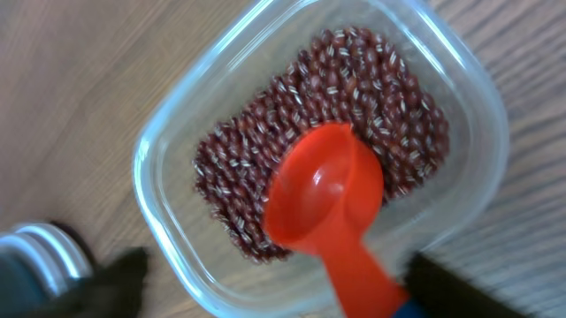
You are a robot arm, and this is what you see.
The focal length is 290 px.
[INFO] the surface at x=56, y=127 depth value: 302 mm.
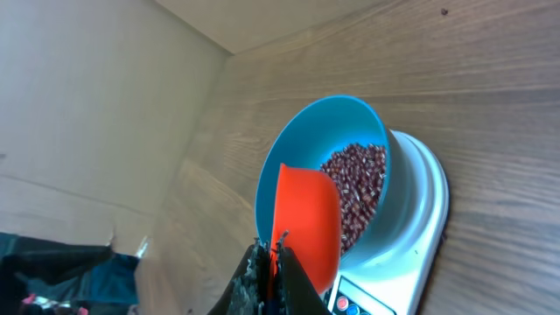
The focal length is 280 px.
[INFO] the surface at x=282, y=46 depth value: 669 mm.
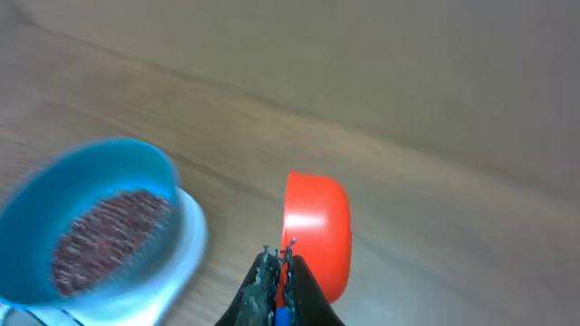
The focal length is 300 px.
[INFO] the surface at x=560, y=169 depth value: 324 mm.
